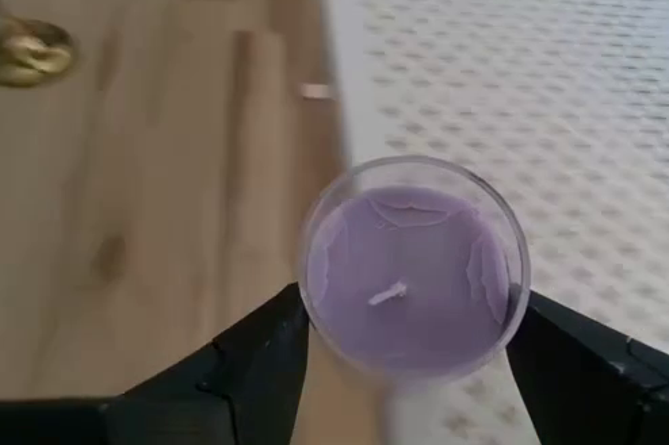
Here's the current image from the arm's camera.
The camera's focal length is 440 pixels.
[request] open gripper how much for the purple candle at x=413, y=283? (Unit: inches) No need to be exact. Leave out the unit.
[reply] 2
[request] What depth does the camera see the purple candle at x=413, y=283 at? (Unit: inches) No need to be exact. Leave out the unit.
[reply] 4
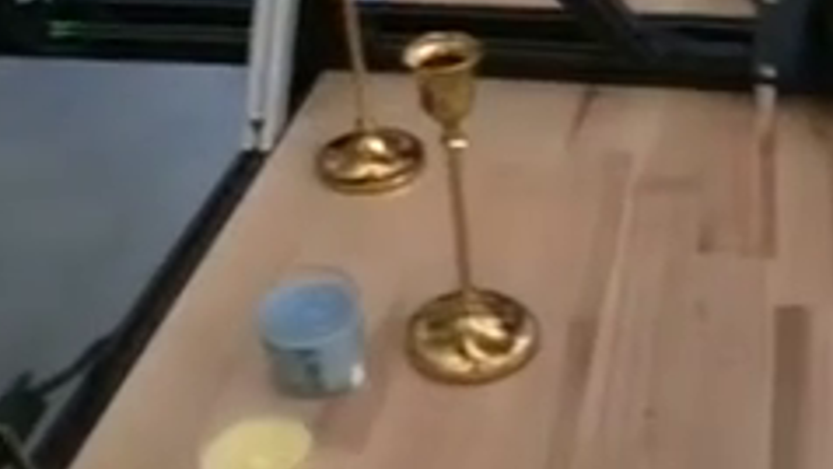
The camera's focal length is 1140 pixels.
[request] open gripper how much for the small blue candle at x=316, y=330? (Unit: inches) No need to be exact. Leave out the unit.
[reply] 2
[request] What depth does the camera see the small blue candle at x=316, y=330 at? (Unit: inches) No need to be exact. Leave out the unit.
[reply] 21
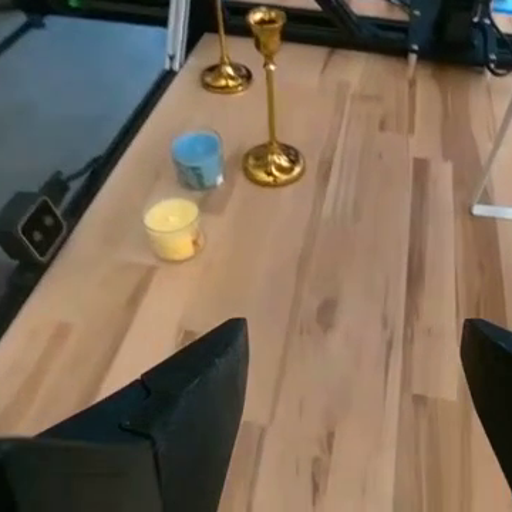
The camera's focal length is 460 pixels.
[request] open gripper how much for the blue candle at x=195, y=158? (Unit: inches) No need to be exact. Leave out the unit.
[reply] 2
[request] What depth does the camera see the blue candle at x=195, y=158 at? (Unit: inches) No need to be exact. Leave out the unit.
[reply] 18
